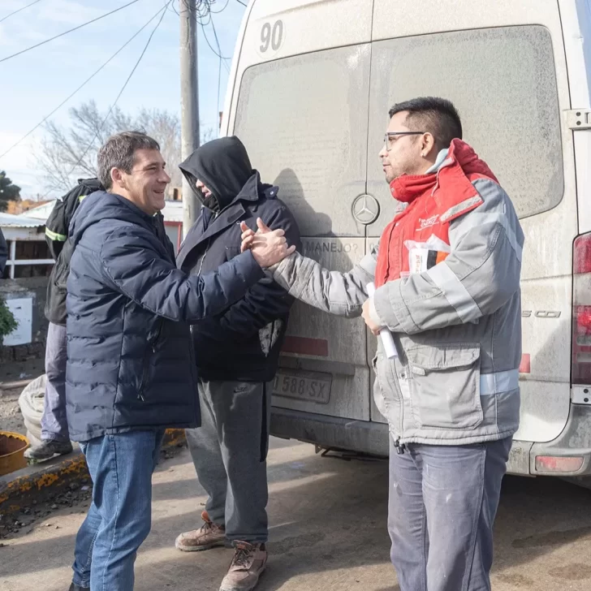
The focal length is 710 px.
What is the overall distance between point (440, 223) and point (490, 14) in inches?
57.0

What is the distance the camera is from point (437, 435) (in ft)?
7.14

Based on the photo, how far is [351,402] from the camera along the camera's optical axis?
3.51 metres

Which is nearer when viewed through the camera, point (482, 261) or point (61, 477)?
point (482, 261)

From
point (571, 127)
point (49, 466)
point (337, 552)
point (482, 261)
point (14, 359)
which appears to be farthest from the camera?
point (14, 359)

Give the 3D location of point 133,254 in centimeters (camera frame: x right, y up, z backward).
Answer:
(-58, 15, -254)

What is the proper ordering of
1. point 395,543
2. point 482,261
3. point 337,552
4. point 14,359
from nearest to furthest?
1. point 482,261
2. point 395,543
3. point 337,552
4. point 14,359

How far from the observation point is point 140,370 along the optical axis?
260 centimetres

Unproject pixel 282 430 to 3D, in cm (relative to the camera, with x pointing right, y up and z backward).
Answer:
(-7, -70, -369)

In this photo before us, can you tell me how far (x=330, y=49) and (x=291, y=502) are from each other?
2.64 m

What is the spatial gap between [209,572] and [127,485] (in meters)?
1.10

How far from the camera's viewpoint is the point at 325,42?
11.6ft

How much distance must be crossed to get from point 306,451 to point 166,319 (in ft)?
9.62

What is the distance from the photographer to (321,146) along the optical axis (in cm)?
355

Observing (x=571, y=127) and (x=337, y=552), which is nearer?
(x=571, y=127)

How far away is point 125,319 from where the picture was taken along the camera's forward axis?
102 inches

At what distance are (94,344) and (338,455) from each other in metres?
2.75

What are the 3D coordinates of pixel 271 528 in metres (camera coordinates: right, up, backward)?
(-0.13, -1.31, -3.96)

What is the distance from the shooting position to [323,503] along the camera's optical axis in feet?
14.3

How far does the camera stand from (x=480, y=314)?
2.06 m

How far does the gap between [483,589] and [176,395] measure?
126 cm

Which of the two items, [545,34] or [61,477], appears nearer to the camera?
[545,34]

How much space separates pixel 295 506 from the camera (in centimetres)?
429
